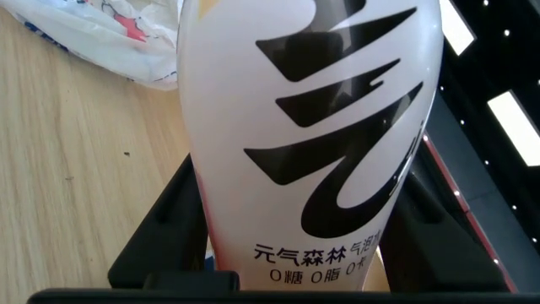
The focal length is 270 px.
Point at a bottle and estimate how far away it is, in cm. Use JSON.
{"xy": [308, 73], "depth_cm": 5.5}
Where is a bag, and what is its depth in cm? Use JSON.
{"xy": [116, 33], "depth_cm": 21.2}
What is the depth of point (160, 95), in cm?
33.5
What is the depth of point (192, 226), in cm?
7.8
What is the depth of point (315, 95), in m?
0.057
